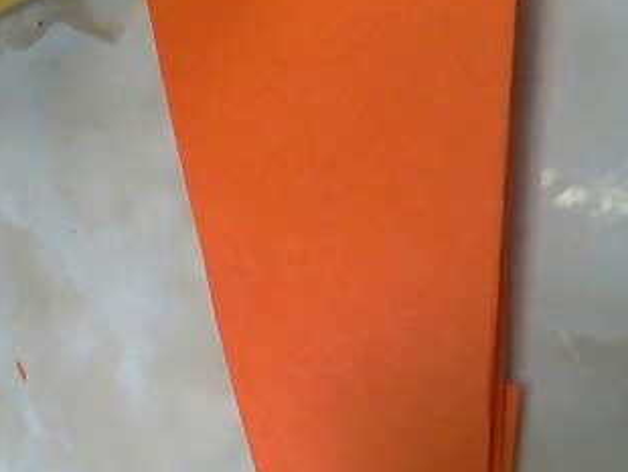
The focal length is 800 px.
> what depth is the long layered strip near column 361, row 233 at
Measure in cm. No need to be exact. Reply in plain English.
The camera is 9 cm from the long layered strip near column 361, row 233.
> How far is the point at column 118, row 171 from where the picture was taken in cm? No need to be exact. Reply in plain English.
Maybe 12 cm.
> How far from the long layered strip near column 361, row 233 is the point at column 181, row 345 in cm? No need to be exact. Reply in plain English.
Close to 4 cm.
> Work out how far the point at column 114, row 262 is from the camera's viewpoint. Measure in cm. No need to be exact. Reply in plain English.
Maybe 12 cm.
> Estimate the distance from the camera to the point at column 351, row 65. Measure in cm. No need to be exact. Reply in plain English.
The point at column 351, row 65 sits about 8 cm away.
